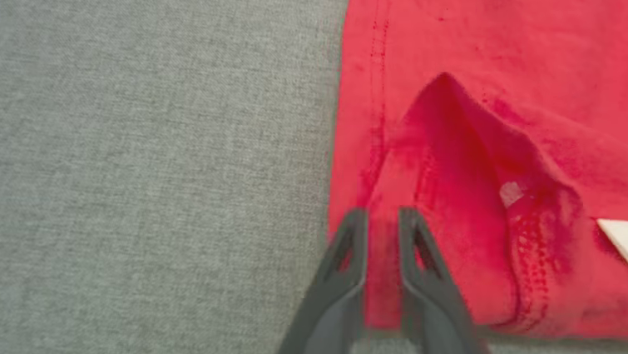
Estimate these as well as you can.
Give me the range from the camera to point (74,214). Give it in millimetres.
Close to 139 millimetres.

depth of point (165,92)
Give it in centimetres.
16.3 centimetres, roughly.

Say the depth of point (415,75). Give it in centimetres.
16.2 centimetres.

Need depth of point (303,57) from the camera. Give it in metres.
Its depth is about 0.174 metres.

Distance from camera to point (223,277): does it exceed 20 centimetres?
no

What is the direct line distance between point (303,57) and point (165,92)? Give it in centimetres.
I get 5.5 centimetres.

